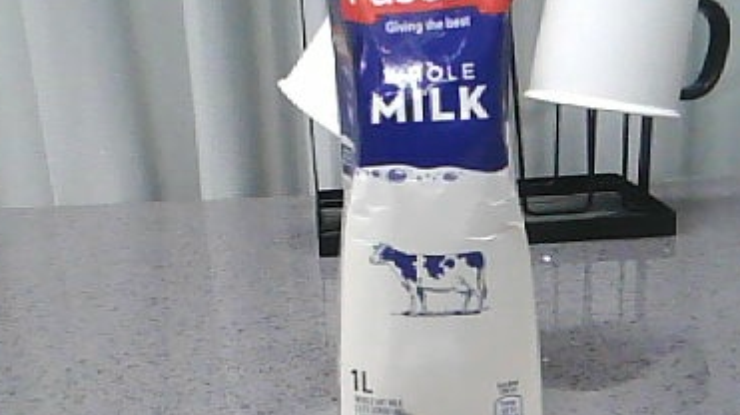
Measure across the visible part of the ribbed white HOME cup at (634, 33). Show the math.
Actual size ≈ 8.4 cm
Edges: (544, 17), (689, 43)
Size in pixels = √((689 - 544)² + (43 - 17)²) = 147 px
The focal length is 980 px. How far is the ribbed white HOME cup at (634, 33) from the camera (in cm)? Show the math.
Distance = focal length × actual size / size in pixels = 980 × 8.4 / 147 = 56.0 cm
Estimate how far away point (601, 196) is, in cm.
69.9
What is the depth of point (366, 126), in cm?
30.6
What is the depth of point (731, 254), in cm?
57.6
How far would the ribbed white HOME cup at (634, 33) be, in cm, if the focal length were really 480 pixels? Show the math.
Distance = focal length × actual size / size in pixels = 480 × 8.4 / 147 = 27.4 cm
